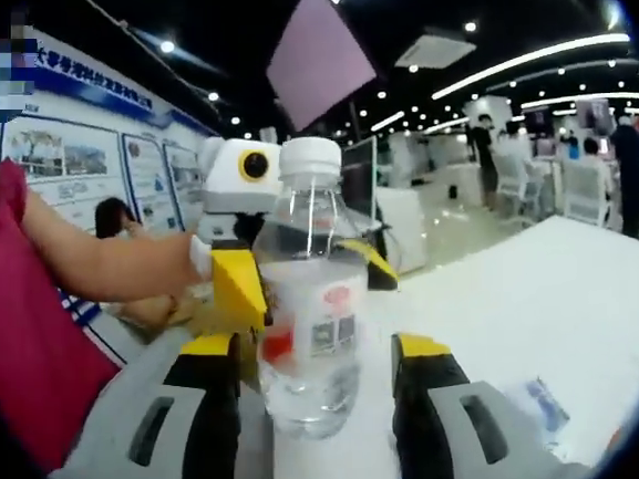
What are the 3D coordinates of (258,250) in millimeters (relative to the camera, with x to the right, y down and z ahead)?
(-27, 5, 104)

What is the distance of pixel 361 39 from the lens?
0.390 metres

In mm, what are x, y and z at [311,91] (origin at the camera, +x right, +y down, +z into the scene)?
(-23, -491, 669)

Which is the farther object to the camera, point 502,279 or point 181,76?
point 181,76

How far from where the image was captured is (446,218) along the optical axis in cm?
349.1

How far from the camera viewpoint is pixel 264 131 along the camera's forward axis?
4.449 m

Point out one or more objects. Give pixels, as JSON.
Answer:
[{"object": "white counter", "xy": [552, 292]}, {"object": "clear bottle", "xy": [309, 305]}]

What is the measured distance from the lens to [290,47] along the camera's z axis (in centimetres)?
59.1

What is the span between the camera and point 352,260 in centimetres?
9.9

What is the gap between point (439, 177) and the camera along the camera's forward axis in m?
4.495

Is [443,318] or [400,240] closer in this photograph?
[443,318]

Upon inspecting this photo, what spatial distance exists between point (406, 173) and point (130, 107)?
5.057 metres

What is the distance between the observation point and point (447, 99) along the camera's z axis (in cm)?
396.6

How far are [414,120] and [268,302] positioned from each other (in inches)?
218.18

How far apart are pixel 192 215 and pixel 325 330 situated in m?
3.026

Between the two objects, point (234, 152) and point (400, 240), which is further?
point (400, 240)

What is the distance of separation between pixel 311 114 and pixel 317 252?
0.805 m

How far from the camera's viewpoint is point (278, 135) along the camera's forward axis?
14.722 feet
